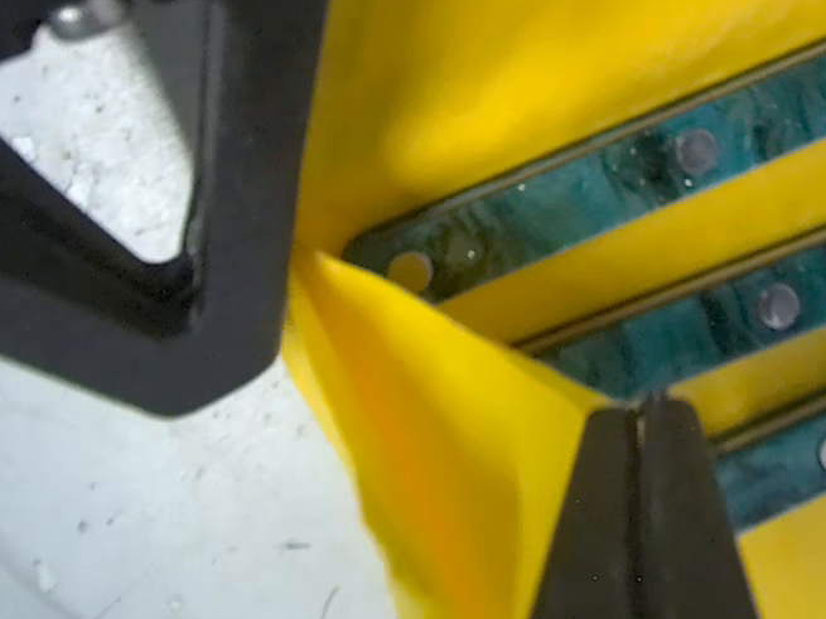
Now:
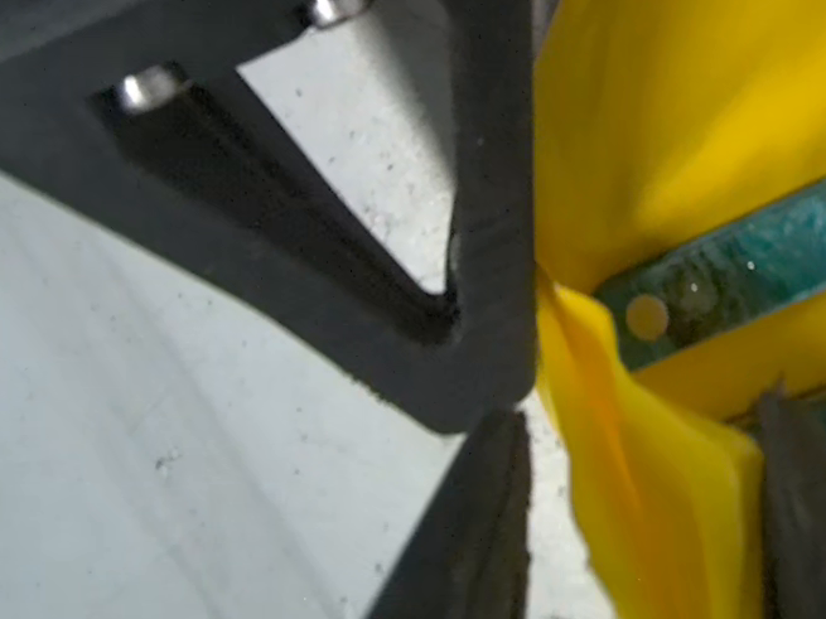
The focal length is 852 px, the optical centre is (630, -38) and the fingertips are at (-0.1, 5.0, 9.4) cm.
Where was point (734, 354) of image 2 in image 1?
[495, 298]
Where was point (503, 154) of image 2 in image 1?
[274, 150]
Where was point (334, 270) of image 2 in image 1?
[43, 275]
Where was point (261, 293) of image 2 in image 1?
out of view
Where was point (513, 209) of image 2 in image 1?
[276, 201]
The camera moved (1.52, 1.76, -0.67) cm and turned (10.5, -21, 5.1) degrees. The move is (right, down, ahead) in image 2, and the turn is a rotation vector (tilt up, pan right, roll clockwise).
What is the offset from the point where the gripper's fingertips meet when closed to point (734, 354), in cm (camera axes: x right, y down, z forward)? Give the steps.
Match in image 1: (495, 298)
Lens distortion: small
With the camera's turn undone = (495, 298) rotated by (-10.5, 21, -5.1) degrees = (856, 501)
Shift in y = 501 - 354 = 147 px
Pixels from centre = 501 - (-38) = 539 px
Depth = (focal length * move down - pixels from centre * move ahead) / shift = (852 * 1.76 - 539 * (-0.67)) / 147 = (1499.52 - (-361.13)) / 147 = 1860.65 / 147 = 12.7 cm
Right of the camera ≈ 1.6 cm
Down from the camera ≈ 5.5 cm
From the fingertips = (right, down, depth) - fingertips = (1.6, 5.5, 12.7) - (-0.1, 5.0, 9.4) = (1.7, 0.5, 3.3) cm
Is that point where the fingertips would close? no
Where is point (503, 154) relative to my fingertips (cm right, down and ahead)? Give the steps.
Match in image 1: (274, 150)
Lens distortion: small
With the camera's turn undone = (274, 150) rotated by (-10.5, 21, -5.1) degrees = (619, 320)
Shift in y = 320 - 154 = 166 px
Pixels from centre = 320 - (-38) = 358 px
Depth = (focal length * move down - pixels from centre * move ahead) / shift = (852 * 1.76 - 358 * (-0.67)) / 166 = (1499.52 - (-239.86)) / 166 = 1739.38 / 166 = 10.5 cm
Right of the camera ≈ -1.6 cm
Down from the camera ≈ 2.2 cm
From the fingertips = (right, down, depth) - fingertips = (-1.6, 2.2, 10.5) - (-0.1, 5.0, 9.4) = (-1.5, -2.8, 1.1) cm
Is that point where the fingertips would close? no
